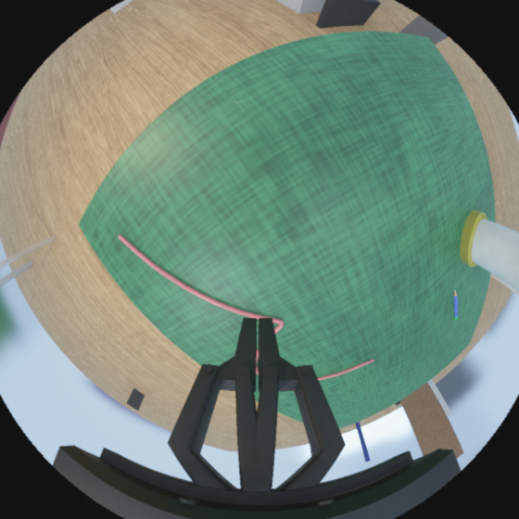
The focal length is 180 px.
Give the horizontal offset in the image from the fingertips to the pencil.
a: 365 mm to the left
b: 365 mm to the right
b
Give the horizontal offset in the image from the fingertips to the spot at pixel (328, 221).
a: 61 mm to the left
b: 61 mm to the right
b
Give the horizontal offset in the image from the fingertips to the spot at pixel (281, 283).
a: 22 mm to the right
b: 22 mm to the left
a
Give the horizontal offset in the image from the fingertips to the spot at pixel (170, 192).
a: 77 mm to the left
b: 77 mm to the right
a
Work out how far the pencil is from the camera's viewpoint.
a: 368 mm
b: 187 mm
b
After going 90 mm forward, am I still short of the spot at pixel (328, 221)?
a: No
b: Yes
a
